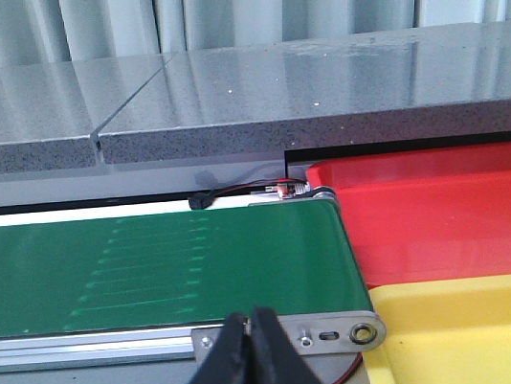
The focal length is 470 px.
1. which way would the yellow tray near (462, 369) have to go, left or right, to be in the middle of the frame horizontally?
left
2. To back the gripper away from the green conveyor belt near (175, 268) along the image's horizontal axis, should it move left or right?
right
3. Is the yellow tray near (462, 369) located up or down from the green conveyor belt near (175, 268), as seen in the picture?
down
